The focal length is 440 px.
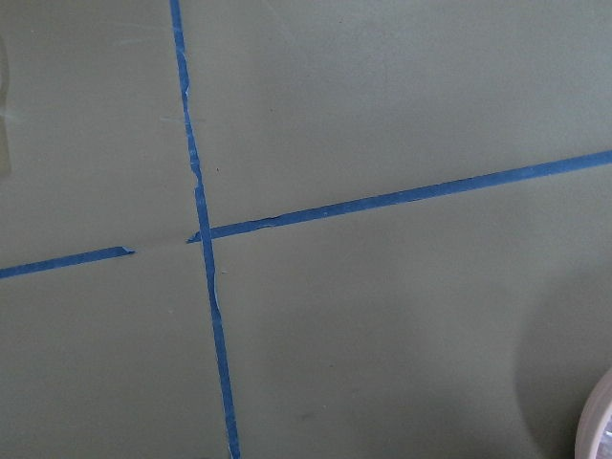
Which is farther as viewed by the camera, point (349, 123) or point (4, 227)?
point (4, 227)

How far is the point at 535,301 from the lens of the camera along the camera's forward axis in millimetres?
350

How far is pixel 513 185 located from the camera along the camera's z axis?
14.13 inches

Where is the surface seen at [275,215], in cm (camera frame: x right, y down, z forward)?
(-2.8, -1.1, 39.8)

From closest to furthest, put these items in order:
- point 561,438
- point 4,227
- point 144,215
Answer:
point 561,438
point 144,215
point 4,227

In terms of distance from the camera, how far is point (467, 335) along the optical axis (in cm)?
36.0

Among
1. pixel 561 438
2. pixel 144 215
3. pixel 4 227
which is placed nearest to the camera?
pixel 561 438

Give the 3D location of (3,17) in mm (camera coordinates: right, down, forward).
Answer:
(-327, -227, 473)

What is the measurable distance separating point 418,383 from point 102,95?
402 mm

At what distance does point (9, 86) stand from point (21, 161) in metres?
0.083

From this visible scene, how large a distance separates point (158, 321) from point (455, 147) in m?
0.309

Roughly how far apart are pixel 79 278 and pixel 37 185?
10.7 cm

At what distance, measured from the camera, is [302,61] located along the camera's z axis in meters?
0.401

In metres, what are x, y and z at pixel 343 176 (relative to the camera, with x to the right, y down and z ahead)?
(0.032, -0.045, 0.387)

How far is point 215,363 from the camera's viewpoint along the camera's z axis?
1.315 ft

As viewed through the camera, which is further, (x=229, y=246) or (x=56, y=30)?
(x=56, y=30)

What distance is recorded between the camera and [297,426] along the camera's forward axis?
38.3 centimetres

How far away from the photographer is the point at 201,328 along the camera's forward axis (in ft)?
1.331

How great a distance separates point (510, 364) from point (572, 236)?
0.370 feet

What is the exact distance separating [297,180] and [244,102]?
9.0 cm

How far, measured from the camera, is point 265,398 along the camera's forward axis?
15.36 inches

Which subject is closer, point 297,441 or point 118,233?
point 297,441

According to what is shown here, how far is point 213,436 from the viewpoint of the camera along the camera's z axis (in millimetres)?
397
